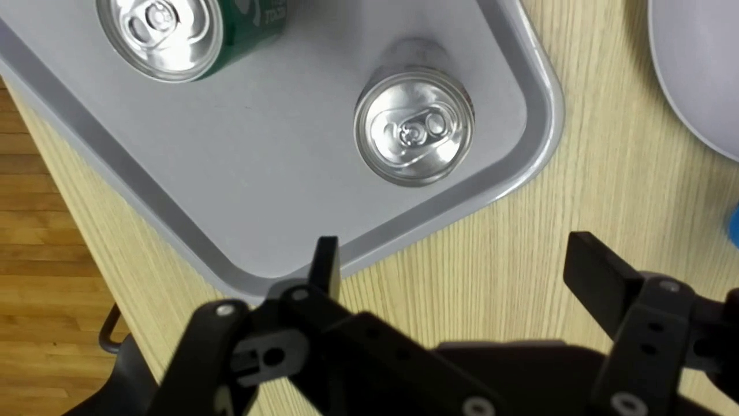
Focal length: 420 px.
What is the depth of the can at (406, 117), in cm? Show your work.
True size ≈ 5.4 cm
Edges: (356, 144), (463, 87)
Apparent size = √((463 − 356)² + (144 − 87)²) = 121 px
Depth = focal length × true size / apparent size = 420 × 5.4 / 121 = 18.7 cm
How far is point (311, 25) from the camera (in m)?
0.270
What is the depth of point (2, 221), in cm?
125.4
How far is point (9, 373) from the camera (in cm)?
156.6
